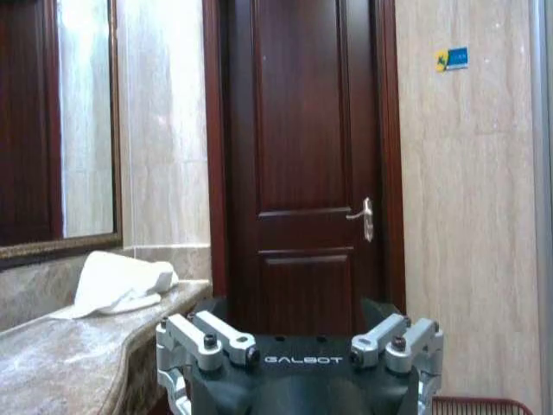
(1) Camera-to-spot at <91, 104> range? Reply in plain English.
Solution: Close to 1.34 metres.
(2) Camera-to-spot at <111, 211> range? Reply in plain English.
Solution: Close to 1.20 metres.
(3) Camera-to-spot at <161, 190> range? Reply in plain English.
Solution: Close to 1.31 metres.
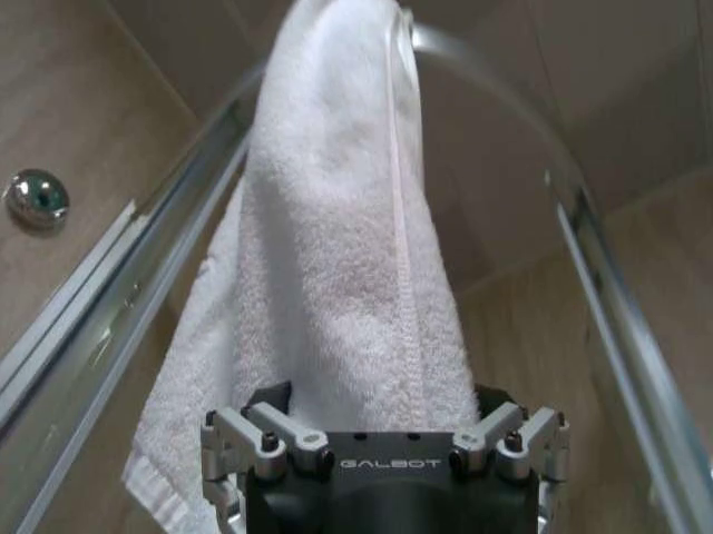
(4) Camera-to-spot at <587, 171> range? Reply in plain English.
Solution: Close to 1.02 metres.
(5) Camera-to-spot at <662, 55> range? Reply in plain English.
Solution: Close to 0.87 metres.
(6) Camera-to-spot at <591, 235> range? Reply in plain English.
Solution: Close to 0.61 metres.
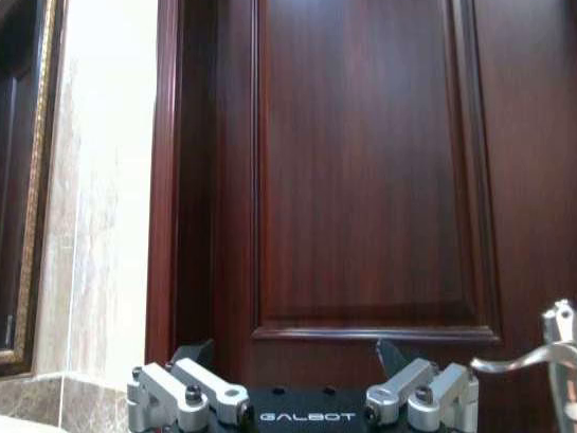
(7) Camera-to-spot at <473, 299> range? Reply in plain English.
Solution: Close to 0.50 metres.
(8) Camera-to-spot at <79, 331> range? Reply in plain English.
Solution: Close to 0.90 metres.
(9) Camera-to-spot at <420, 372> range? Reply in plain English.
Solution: Close to 0.14 metres.
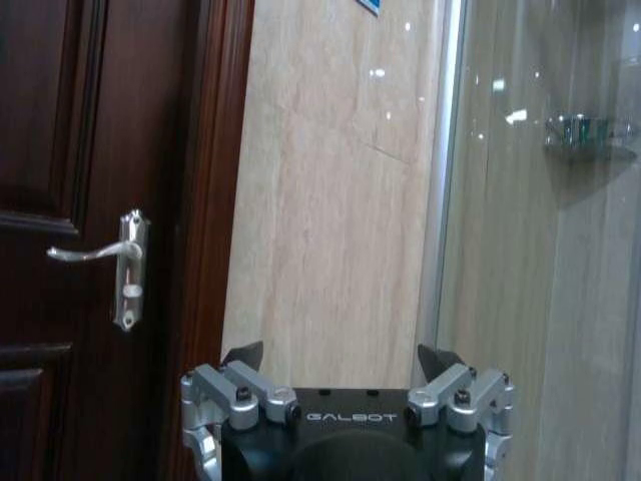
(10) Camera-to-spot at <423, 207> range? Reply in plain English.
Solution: Close to 0.83 metres.
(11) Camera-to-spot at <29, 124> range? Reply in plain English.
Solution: Close to 0.46 metres.
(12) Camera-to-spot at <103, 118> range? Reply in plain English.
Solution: Close to 0.51 metres.
